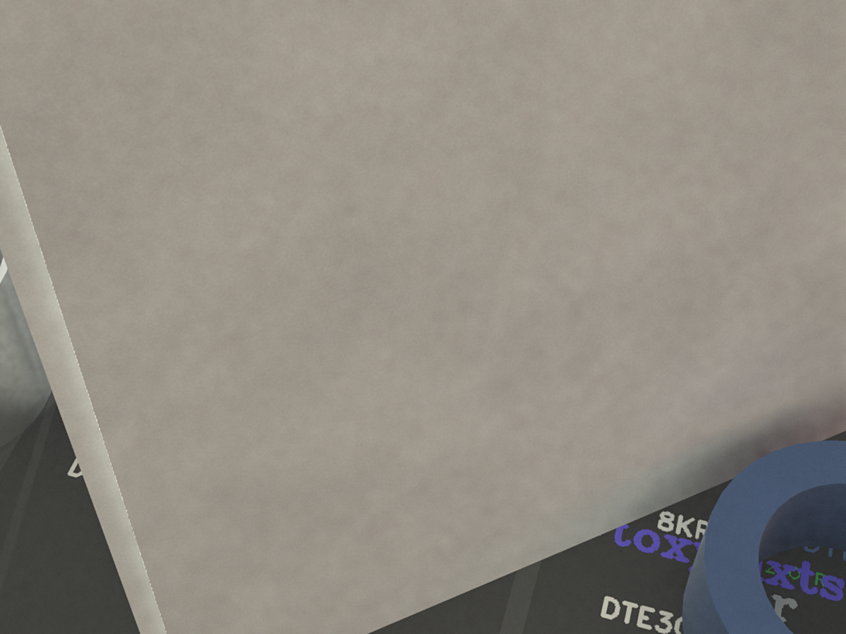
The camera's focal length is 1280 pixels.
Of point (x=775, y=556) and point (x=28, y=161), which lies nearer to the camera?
It's point (x=28, y=161).
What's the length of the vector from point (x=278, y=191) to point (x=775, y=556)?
307 millimeters or so.
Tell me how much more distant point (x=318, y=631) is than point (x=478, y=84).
Depth difference is 172 millimeters.
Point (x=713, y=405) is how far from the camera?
Somewhere near 481 millimeters.
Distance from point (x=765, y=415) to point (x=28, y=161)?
It comes to 335 millimeters.
